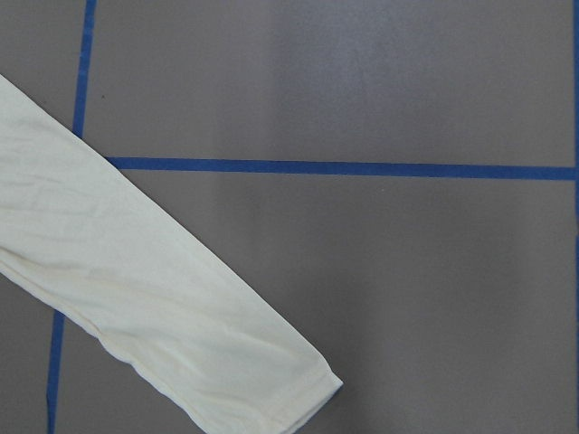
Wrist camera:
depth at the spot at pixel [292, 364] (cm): 31.6
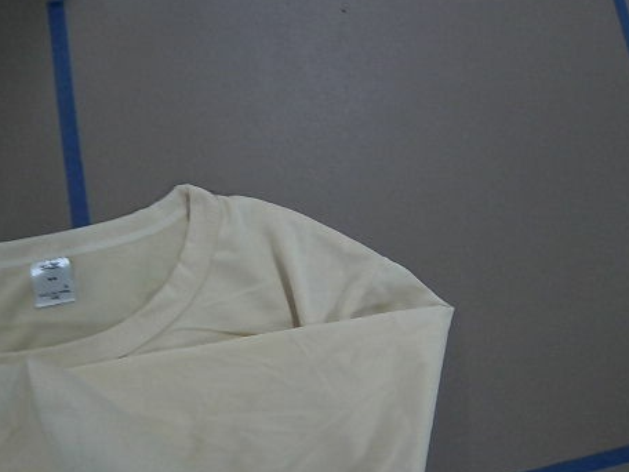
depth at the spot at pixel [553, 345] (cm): 40.8
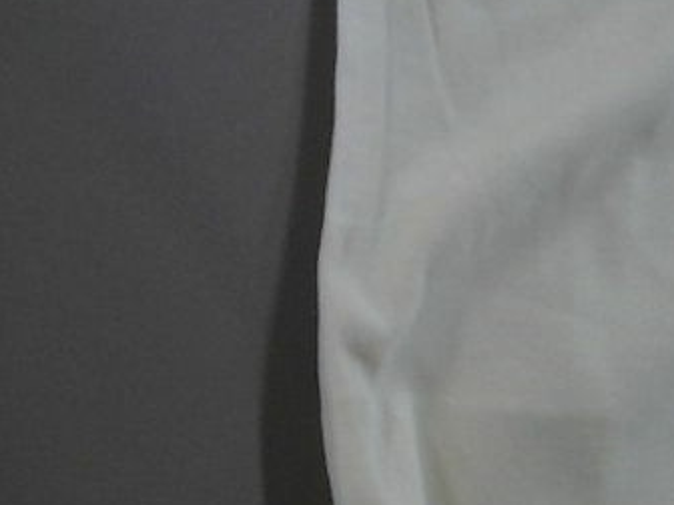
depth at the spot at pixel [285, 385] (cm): 16.2
